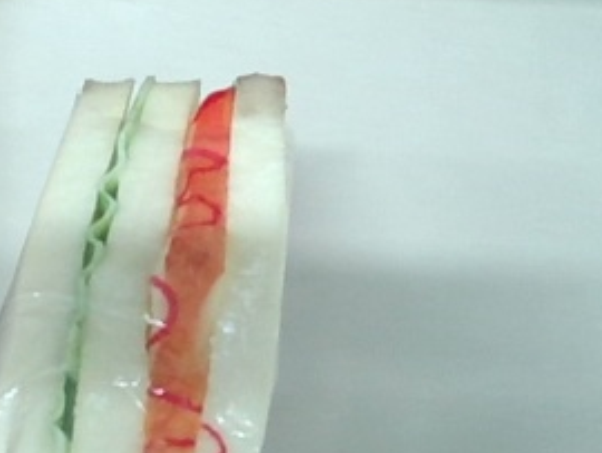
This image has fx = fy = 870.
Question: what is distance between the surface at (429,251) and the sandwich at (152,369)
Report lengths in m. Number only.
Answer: 0.163

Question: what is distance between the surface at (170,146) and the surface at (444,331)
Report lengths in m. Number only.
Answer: 0.145

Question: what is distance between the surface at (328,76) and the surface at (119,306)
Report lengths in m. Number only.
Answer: 0.149

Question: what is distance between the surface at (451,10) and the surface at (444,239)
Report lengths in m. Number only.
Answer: 0.070

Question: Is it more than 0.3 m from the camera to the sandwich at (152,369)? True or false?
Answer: False.

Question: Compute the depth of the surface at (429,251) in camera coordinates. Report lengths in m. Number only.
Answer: 0.289

